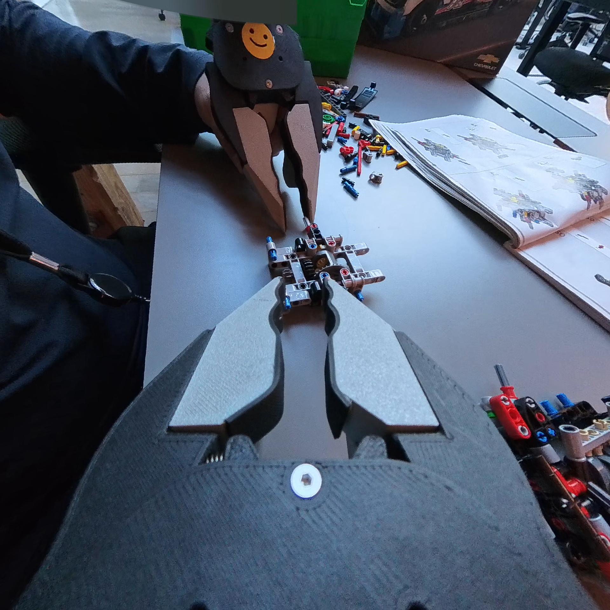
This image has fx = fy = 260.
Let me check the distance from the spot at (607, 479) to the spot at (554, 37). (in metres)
4.838
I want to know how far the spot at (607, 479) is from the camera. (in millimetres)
128
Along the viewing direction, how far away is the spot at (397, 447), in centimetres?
6.1
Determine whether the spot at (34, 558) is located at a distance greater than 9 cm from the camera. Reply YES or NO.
YES.
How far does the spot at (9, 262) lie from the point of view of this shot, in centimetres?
16.8
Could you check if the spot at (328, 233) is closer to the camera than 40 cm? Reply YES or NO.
YES.
